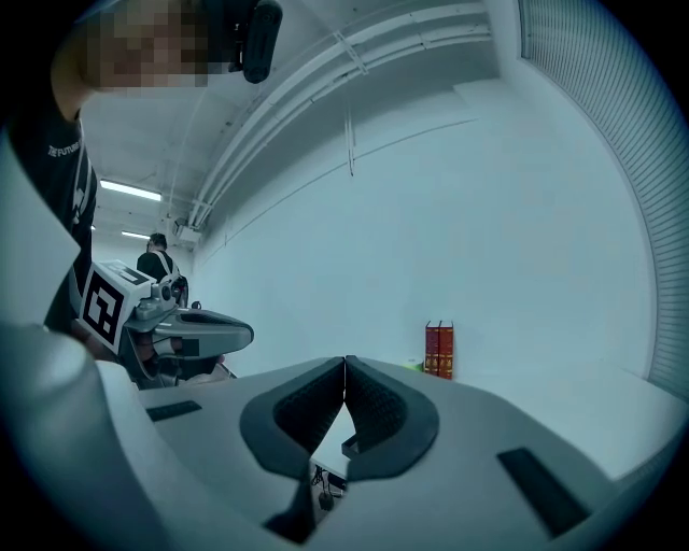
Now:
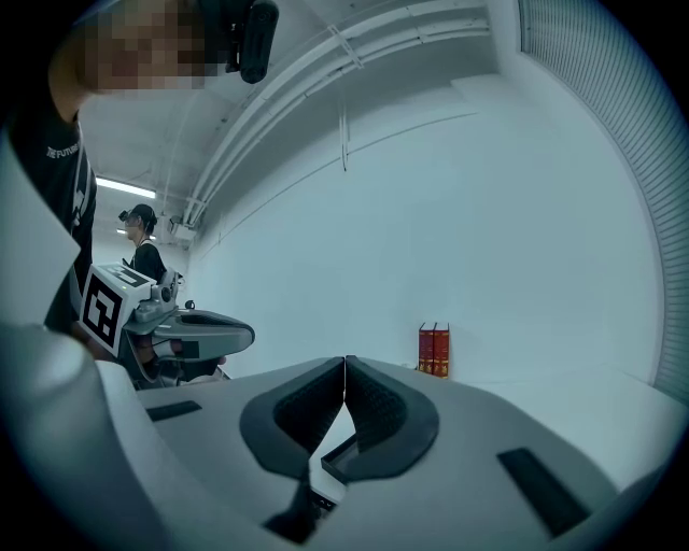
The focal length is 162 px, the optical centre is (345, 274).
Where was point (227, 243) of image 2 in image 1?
[234, 245]
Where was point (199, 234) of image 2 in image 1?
[204, 236]
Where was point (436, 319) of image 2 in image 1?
[440, 318]
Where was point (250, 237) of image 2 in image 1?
[257, 239]
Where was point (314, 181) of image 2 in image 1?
[320, 184]
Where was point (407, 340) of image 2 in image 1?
[414, 336]
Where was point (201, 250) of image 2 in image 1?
[207, 251]
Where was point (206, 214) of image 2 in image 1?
[211, 217]
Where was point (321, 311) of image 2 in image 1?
[328, 310]
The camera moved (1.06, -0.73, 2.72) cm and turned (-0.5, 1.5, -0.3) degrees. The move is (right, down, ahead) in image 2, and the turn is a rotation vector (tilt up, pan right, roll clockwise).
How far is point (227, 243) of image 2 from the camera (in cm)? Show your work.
Same point in image 1: (234, 245)
Lens distortion: too large to triangulate
Depth by eye ≈ 197.2 cm
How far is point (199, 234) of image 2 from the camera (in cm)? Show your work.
Same point in image 1: (204, 236)
Lens distortion: too large to triangulate
Depth by eye ≈ 319.5 cm
